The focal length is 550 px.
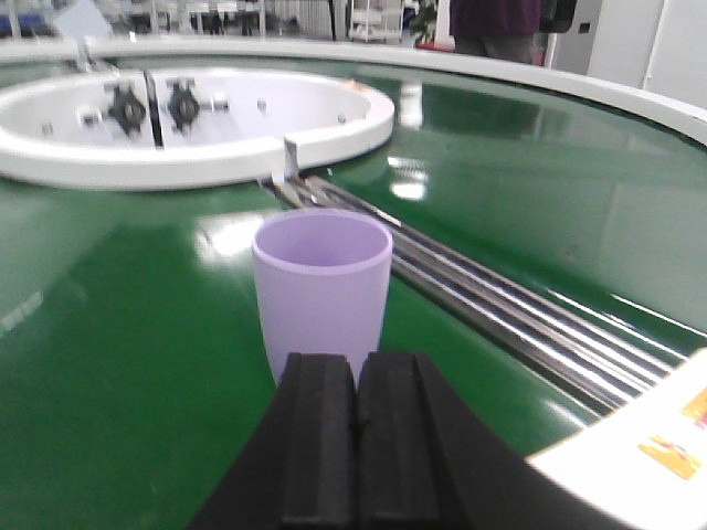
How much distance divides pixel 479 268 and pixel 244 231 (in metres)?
0.23

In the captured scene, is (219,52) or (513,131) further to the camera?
(219,52)

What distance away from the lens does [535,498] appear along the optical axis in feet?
0.23

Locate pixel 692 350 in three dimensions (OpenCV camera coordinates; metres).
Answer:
(0.239, 0.073, 0.388)

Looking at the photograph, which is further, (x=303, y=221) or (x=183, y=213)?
(x=183, y=213)

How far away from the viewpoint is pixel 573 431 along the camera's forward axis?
31.7 centimetres

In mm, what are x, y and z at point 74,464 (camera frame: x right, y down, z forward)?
(-144, 112, 284)

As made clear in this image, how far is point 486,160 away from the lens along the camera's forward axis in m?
0.77

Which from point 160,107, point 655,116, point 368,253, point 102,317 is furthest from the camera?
point 160,107

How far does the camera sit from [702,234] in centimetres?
56.3

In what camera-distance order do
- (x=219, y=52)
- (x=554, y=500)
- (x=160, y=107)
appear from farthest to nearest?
(x=219, y=52) > (x=160, y=107) > (x=554, y=500)

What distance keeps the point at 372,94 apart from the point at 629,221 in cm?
51.9

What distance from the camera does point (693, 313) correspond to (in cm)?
42.9

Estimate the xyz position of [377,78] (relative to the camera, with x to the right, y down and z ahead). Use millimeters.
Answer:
(60, -410, 1327)

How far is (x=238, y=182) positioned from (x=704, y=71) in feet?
10.04

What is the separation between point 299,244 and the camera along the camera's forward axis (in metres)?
0.33

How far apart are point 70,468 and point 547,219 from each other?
491 mm

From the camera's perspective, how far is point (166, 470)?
11.11 inches

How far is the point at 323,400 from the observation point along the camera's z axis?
0.316 feet

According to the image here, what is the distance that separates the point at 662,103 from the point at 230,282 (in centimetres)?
89.2

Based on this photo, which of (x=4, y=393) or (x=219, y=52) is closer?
(x=4, y=393)

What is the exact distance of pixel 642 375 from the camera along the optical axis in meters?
0.36

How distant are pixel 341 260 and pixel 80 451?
0.18 m
